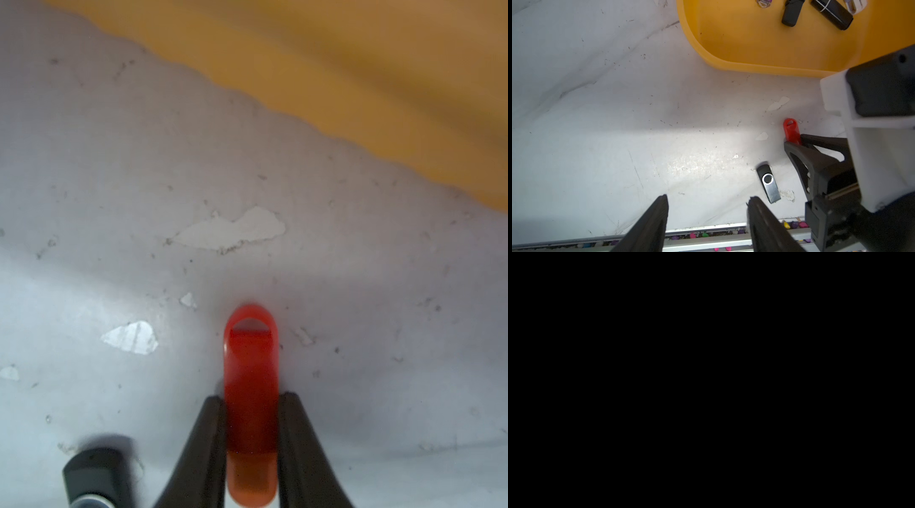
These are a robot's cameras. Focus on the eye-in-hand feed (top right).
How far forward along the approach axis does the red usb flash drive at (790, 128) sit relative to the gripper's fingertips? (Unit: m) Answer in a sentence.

Along where the gripper points, the separation between its tips and the red usb flash drive at (790, 128) is 0.107 m.

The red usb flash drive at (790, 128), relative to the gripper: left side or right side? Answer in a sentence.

Aligning the TCP with the red usb flash drive at (790, 128) requires a shift to the right.

